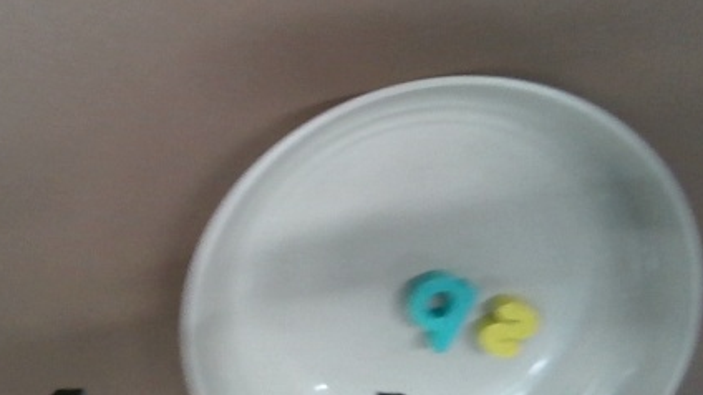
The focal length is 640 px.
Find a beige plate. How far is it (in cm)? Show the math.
Pixel: (290, 268)
Endpoints: (180, 347), (701, 256)
Apparent span = √((701 - 180)² + (347 - 256)²) = 529 px
Physical span ≈ 19.9 cm
Depth = focal length × physical span / apparent span = 640 × 19.9 / 529 = 24.1 cm
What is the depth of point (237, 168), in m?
0.250
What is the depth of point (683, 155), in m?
0.254
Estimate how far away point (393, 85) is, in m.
0.242
